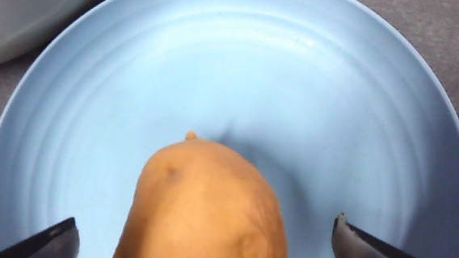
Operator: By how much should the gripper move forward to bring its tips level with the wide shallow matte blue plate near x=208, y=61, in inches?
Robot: Along where the gripper points, the separation between its tips and the wide shallow matte blue plate near x=208, y=61 is 2.9 inches.
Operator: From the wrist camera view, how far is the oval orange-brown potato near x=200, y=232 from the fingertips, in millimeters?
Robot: The distance separating the oval orange-brown potato near x=200, y=232 from the fingertips is 21 millimeters.
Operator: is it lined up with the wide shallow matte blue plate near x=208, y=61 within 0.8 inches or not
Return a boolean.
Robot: False
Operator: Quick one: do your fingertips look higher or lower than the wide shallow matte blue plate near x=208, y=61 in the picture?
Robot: The fingertips are lower in the picture.
